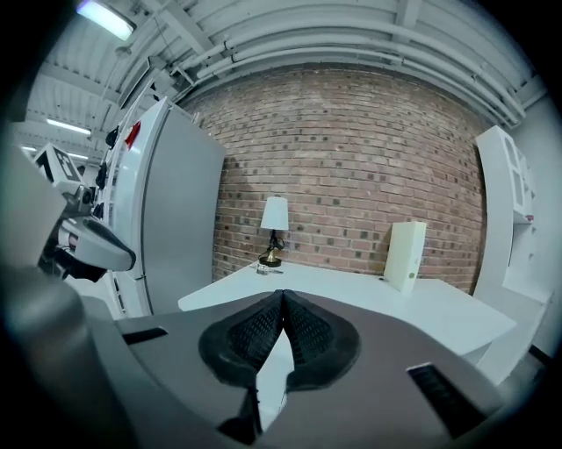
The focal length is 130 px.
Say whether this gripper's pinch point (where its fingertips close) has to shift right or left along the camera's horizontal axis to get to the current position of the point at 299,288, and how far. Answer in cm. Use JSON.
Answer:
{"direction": "right", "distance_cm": 7.2}

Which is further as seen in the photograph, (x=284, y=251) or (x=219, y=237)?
(x=219, y=237)

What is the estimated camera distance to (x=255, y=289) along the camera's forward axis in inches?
17.89

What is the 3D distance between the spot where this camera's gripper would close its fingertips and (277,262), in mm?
639

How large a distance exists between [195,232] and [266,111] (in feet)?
3.396

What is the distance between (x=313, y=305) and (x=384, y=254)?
838 mm

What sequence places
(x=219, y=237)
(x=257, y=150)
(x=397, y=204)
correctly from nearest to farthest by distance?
(x=397, y=204)
(x=257, y=150)
(x=219, y=237)

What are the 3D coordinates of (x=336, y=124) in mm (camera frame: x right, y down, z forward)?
(361, -662, 732)

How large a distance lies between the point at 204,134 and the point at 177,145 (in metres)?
0.209

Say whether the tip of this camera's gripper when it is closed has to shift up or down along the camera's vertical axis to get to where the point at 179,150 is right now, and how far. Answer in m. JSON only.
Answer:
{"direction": "up", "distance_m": 0.432}

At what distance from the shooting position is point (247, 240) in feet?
2.935

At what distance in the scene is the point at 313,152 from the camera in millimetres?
777

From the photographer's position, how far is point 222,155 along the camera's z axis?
2.803 feet

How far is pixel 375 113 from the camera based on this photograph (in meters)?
0.654

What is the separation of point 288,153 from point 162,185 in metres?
0.747

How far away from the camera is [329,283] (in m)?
0.563

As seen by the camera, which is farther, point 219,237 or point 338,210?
point 219,237

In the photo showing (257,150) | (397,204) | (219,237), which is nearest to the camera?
(397,204)

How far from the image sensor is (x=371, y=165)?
0.683m

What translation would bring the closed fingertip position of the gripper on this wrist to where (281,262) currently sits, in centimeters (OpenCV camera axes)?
(-0.1, 17.2, 63.7)

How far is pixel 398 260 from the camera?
526 mm

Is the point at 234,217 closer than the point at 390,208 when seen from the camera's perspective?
No

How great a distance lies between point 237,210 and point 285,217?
0.401m

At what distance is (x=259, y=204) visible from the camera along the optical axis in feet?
2.854

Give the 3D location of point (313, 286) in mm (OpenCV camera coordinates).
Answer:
(133, 269, 529)

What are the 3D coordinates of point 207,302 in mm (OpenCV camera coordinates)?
(-225, 236, 333)

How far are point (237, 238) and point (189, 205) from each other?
391 mm
